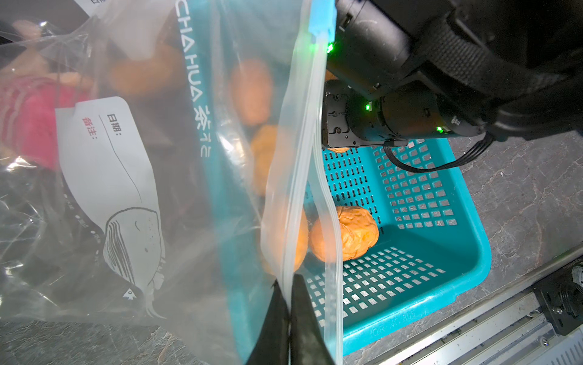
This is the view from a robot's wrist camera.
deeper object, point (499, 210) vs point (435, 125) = point (499, 210)
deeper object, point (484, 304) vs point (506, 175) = point (506, 175)
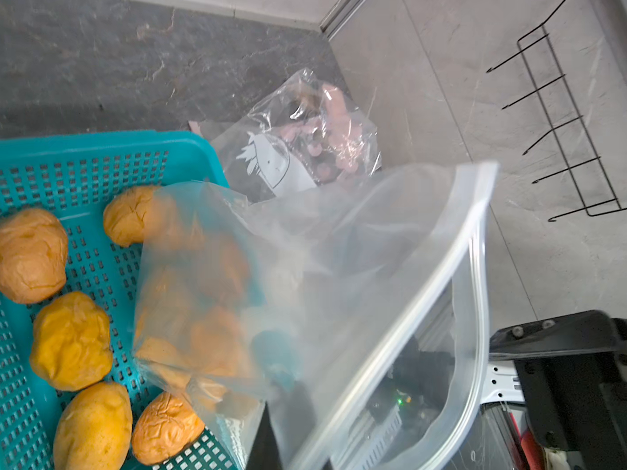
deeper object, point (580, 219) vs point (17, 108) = point (580, 219)
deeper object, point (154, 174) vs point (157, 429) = point (154, 174)
